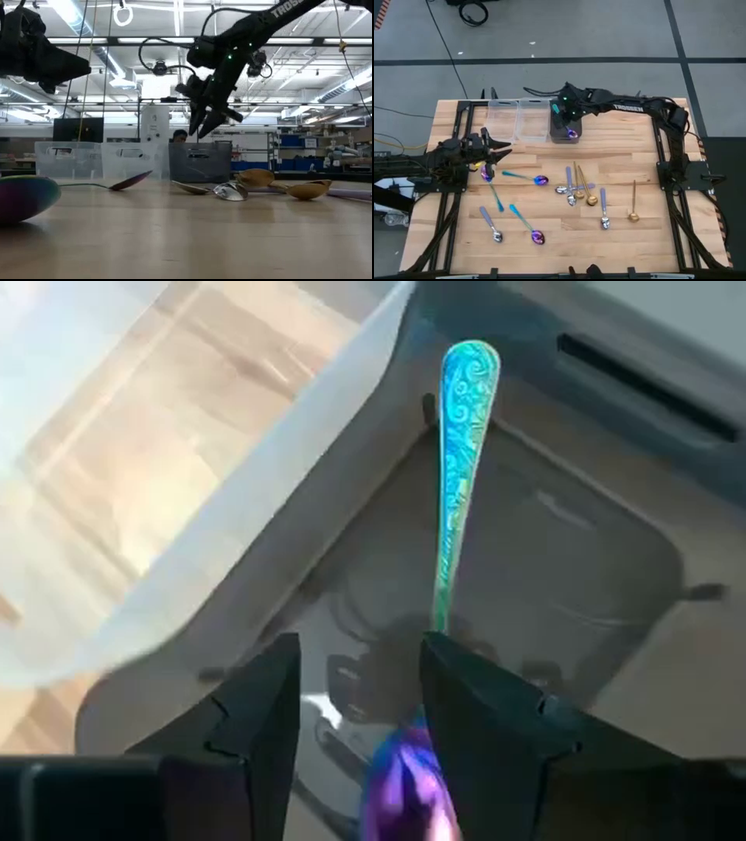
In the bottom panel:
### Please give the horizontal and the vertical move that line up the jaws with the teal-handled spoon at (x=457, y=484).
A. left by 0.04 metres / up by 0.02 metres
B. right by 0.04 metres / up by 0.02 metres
B. right by 0.04 metres / up by 0.02 metres

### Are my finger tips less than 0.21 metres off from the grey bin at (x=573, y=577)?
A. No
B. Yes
B. Yes

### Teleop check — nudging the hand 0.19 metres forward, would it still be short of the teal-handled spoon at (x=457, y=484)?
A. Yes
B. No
B. No

